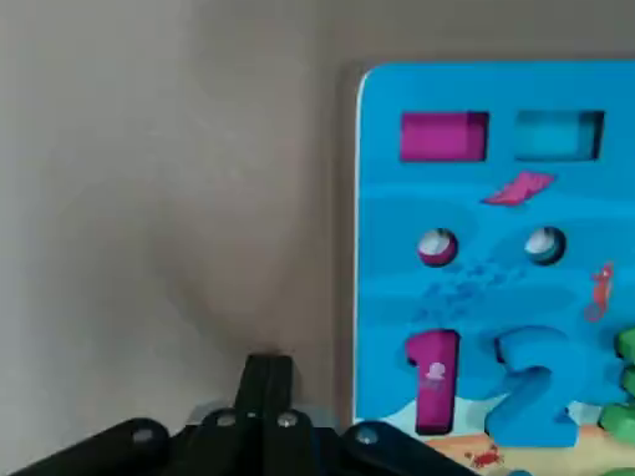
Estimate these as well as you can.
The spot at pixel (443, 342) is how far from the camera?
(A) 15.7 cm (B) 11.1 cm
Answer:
A
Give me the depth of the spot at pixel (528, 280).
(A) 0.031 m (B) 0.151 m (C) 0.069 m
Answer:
B
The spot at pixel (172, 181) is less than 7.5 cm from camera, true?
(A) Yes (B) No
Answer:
B
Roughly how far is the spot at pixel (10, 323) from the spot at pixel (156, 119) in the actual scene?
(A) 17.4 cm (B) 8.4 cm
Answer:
B
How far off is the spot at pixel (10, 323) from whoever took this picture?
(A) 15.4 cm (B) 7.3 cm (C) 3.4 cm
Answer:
A
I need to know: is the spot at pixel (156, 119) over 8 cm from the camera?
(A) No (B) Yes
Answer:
B
